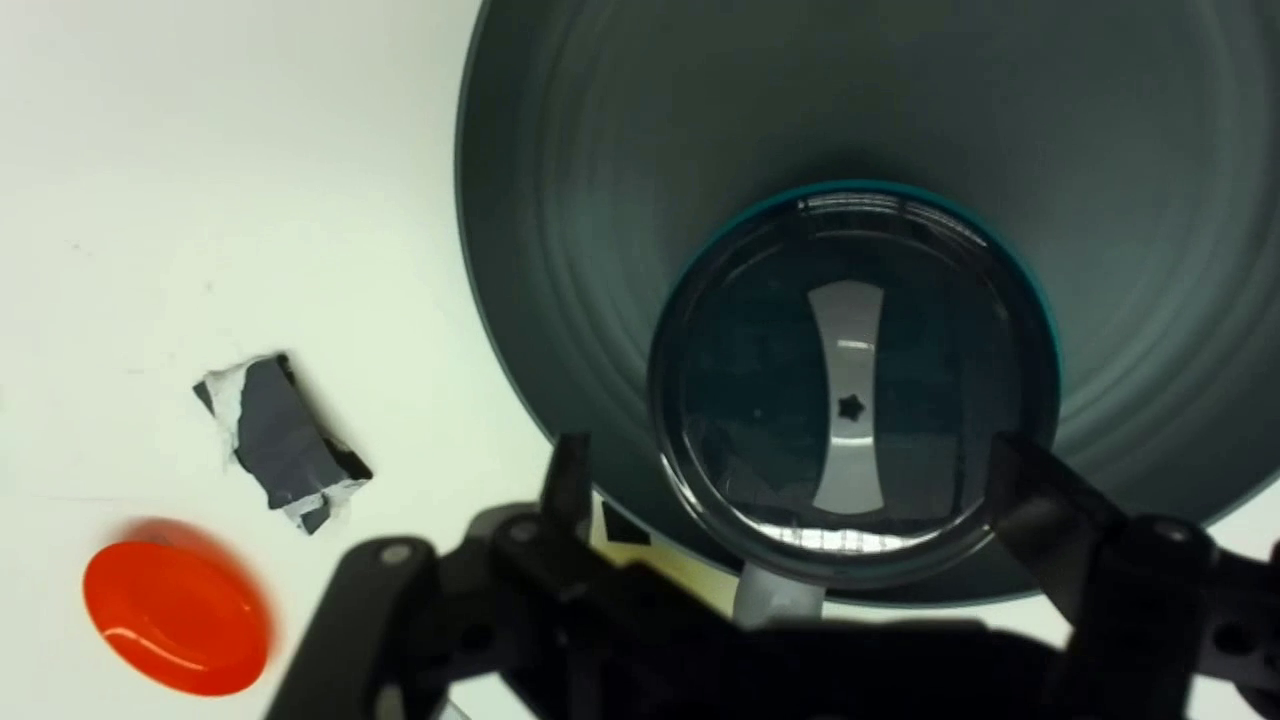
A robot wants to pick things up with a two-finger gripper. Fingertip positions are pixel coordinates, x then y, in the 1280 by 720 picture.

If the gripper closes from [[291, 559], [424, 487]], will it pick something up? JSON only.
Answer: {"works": false, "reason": "slips"}

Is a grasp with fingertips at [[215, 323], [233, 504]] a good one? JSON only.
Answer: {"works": false, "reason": "slips"}

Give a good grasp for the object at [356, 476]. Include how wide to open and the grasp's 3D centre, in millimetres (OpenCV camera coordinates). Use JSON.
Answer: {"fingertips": [[235, 472], [343, 408]], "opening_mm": 70, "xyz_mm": [-151, 34, 311]}

